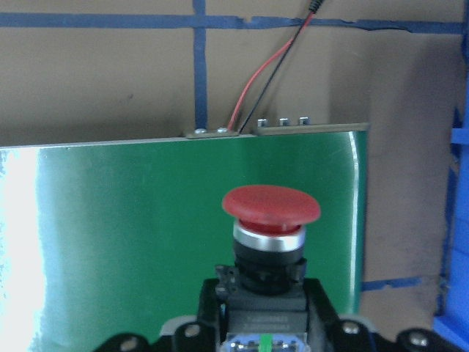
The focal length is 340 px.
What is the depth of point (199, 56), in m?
0.275
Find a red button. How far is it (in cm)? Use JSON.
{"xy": [272, 210], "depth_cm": 13.7}
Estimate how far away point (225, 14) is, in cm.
27.3
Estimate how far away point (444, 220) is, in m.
0.335
